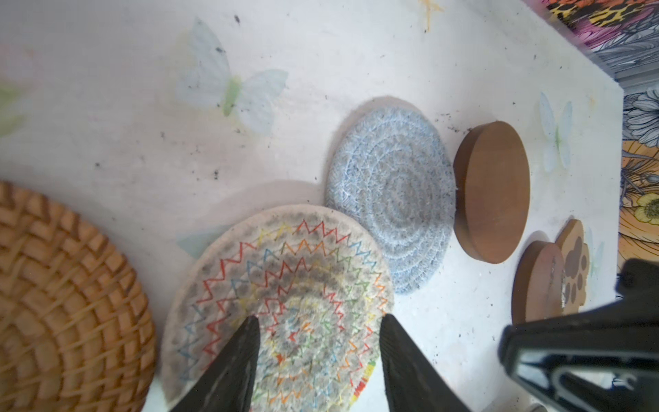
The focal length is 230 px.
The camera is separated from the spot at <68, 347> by 7.0cm.
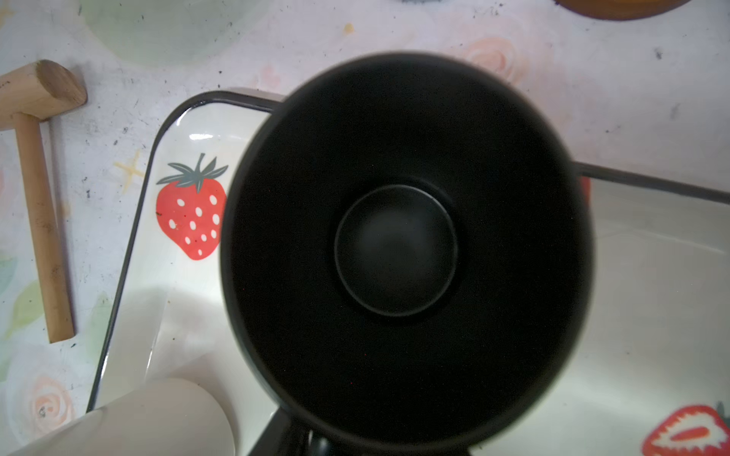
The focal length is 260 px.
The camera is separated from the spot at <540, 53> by 14.5cm.
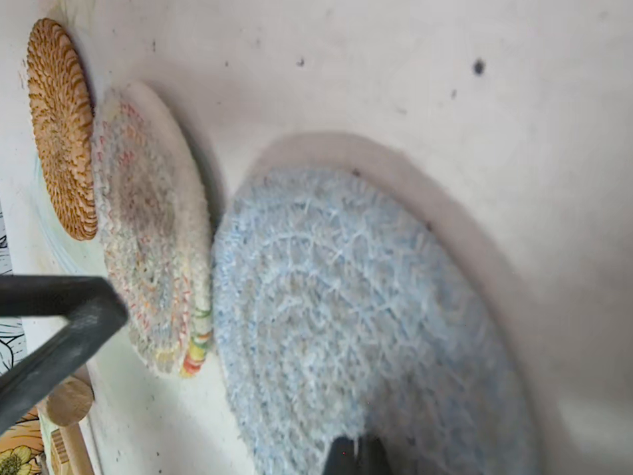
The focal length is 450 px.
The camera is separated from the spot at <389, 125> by 8.4cm.
